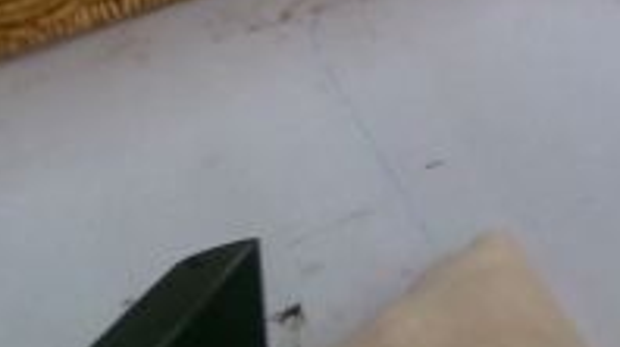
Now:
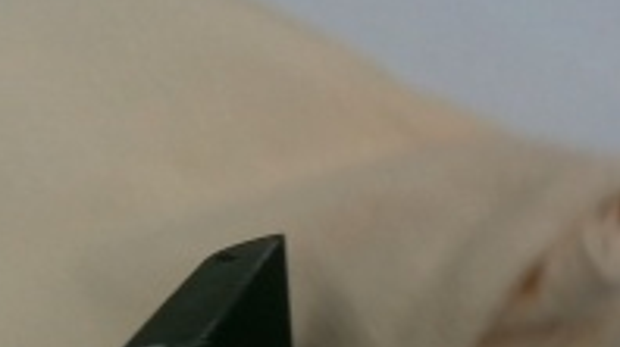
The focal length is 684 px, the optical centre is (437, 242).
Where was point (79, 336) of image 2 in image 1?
out of view
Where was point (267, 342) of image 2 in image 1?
on the gripper
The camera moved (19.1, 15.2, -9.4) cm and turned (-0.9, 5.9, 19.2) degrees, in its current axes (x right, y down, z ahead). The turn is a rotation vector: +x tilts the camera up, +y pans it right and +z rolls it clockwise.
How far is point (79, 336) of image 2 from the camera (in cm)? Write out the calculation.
In image 1: out of view, so can't triangulate
Depth ≈ 14.1 cm
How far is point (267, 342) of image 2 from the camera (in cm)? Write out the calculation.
In image 1: it moves with the camera, so can't triangulate
Depth ≈ 9.3 cm
